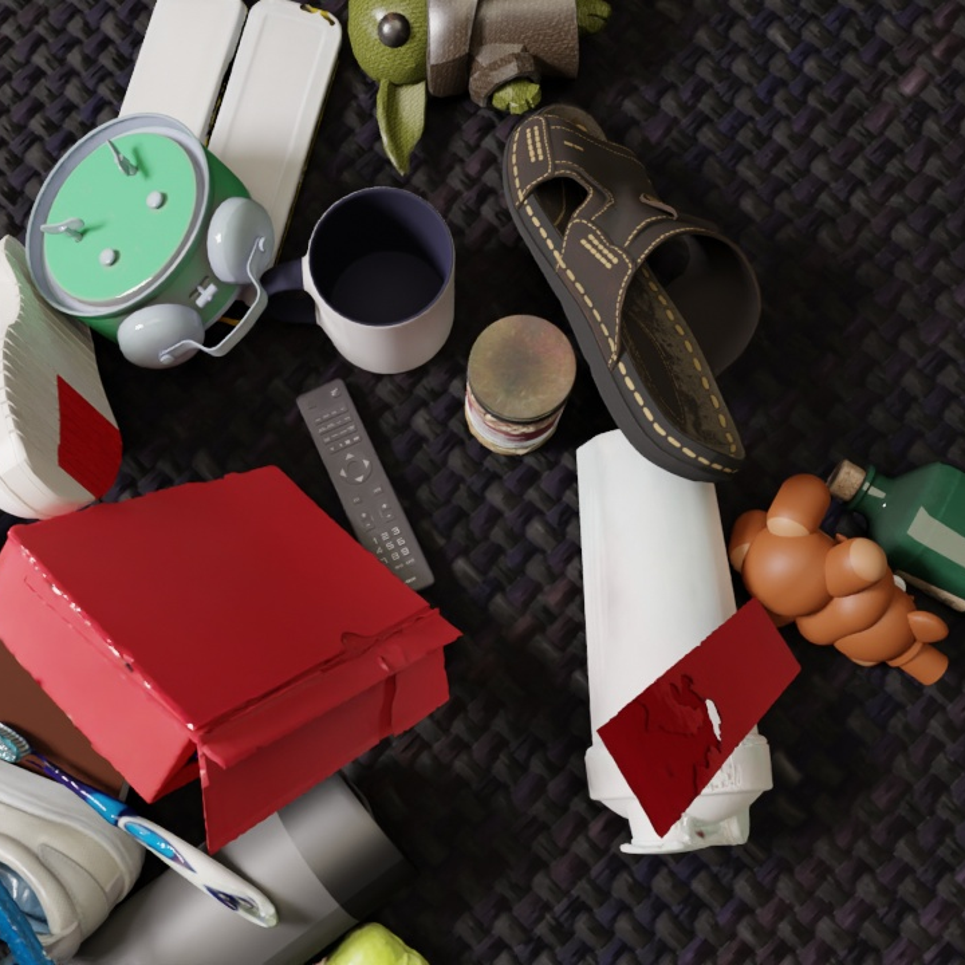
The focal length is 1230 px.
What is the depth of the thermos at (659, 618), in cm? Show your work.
Edges: (619, 431), (630, 853)
Physical span across the line of sight ≈ 22.8 cm
Apparent span = √((630 - 619)² + (853 - 431)²) = 422 px
Depth = focal length × physical span / apparent span = 1230 × 22.8 / 422 = 66.5 cm
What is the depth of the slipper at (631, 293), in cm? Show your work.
Edges: (555, 105), (736, 472)
Physical span across the line of sight ≈ 21.9 cm
Apparent span = √((736 - 555)² + (472 - 105)²) = 409 px
Depth = focal length × physical span / apparent span = 1230 × 21.9 / 409 = 65.9 cm
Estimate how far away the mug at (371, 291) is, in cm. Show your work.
Edges: (264, 280), (455, 280)
Physical span across the line of sight ≈ 10.9 cm
Apparent span = 455 - 264 = 191 px
Depth = focal length × physical span / apparent span = 1230 × 10.9 / 191 = 70.2 cm
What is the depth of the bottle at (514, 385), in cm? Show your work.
Edges: (520, 315), (520, 455)
Physical span across the line of sight ≈ 7.8 cm
Apparent span = 455 - 315 = 140 px
Depth = focal length × physical span / apparent span = 1230 × 7.8 / 140 = 68.5 cm
